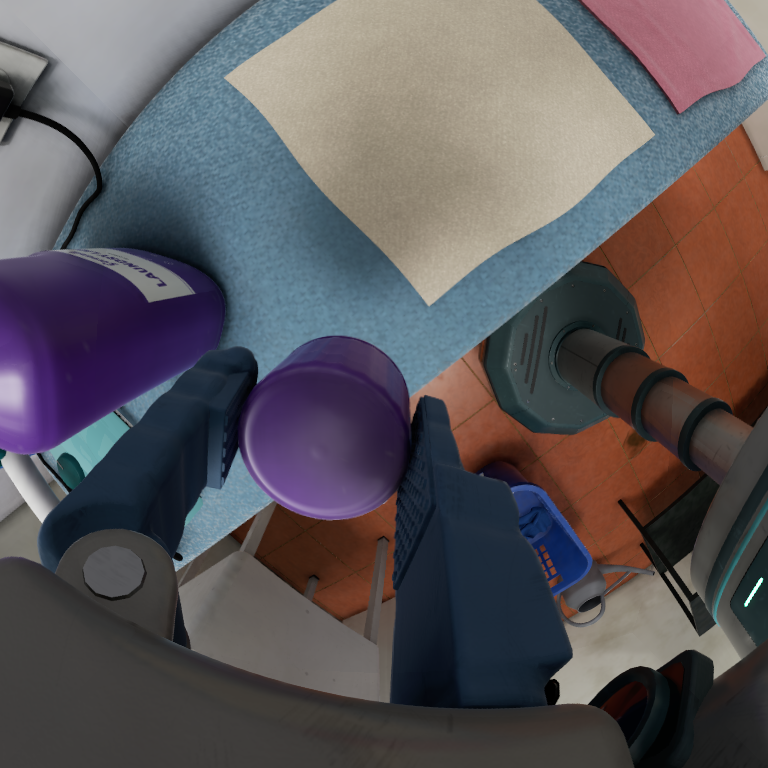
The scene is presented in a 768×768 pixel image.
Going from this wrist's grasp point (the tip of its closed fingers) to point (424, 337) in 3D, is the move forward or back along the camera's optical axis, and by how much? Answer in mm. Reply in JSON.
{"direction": "forward", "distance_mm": 150}

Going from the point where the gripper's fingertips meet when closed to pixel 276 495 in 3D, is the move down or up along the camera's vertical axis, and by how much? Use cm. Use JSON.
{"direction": "down", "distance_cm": 2.0}

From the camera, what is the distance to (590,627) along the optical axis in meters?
1.385

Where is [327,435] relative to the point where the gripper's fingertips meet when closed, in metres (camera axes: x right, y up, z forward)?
(-0.026, 0.002, -0.034)

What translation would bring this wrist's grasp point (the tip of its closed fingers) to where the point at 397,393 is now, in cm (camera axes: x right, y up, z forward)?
(-0.5, 1.5, -2.6)

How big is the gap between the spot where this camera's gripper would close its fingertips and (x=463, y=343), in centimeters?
16.7

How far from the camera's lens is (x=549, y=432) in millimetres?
1031

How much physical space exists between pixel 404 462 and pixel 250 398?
0.051 m

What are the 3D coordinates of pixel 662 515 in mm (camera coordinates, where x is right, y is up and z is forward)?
(1053, -497, 1049)

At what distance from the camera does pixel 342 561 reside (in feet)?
4.697

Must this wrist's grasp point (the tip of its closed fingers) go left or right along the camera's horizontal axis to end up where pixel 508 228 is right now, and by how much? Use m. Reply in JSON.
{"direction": "right", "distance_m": 0.089}

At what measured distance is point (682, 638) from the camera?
0.958m

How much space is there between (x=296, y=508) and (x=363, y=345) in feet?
0.208

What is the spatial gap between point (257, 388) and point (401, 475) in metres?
0.052

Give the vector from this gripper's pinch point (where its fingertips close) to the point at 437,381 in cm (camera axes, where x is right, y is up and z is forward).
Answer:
(16.2, 2.6, 102.4)

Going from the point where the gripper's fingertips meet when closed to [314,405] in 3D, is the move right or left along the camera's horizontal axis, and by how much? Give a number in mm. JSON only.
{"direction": "left", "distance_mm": 30}

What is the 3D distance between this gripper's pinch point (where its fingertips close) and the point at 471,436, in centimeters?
112.6

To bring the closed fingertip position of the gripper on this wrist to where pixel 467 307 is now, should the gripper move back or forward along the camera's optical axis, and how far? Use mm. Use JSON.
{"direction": "forward", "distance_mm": 140}

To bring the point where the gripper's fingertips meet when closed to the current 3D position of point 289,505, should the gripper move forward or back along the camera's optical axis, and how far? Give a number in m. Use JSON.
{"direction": "back", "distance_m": 0.024}

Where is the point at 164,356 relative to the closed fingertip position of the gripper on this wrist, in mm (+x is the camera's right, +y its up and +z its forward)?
(-153, 36, 67)
